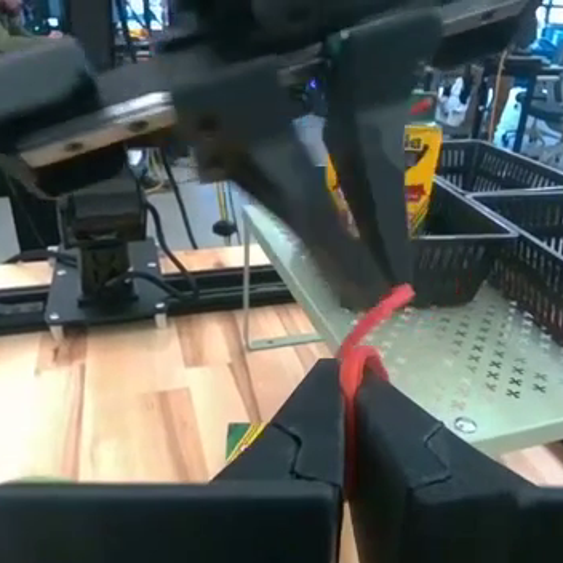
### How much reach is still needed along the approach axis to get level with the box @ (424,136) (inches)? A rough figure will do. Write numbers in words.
ten inches

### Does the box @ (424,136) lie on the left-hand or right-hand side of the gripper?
right

